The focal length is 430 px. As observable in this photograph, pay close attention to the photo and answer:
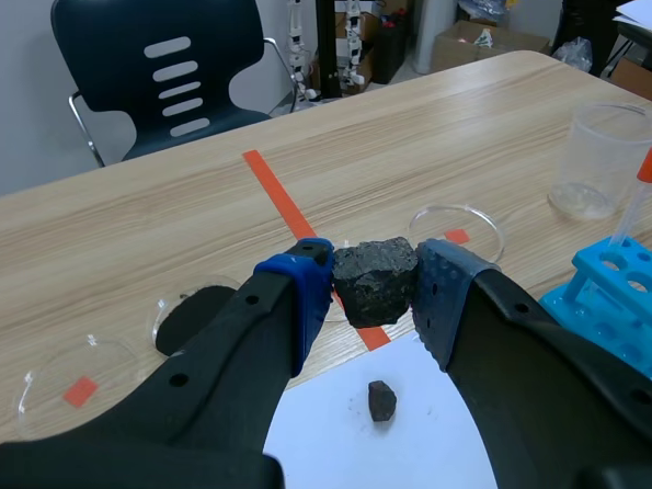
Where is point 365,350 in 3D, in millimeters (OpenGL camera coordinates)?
(31, -84, -341)

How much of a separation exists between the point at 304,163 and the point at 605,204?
326mm

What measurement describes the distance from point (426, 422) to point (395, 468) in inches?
1.55

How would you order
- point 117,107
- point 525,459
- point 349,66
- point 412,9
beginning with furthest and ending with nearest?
point 412,9, point 349,66, point 117,107, point 525,459

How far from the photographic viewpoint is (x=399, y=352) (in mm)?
338

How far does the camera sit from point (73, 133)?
1.042m

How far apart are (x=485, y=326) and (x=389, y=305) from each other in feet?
0.147

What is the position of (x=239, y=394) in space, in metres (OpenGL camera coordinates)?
(-0.018, -0.030, -0.086)

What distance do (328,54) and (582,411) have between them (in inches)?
85.67

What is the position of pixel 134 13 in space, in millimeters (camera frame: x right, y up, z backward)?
(-399, 481, -899)

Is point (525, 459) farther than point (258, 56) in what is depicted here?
No

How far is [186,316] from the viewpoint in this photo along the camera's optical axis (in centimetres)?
36.8

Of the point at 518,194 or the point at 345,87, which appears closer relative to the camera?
the point at 518,194

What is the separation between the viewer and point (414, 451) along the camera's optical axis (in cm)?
28.5

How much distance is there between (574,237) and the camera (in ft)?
1.381

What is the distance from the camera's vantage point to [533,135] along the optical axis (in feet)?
1.807

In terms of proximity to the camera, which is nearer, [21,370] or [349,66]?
[21,370]

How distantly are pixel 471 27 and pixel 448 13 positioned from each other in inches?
5.77

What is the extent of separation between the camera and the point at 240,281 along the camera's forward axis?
39.8 centimetres

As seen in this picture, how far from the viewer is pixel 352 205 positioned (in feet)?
1.535

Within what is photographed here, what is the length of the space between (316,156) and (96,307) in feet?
0.976

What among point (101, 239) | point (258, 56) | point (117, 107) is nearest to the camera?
point (101, 239)

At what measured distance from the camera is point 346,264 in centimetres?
14.5
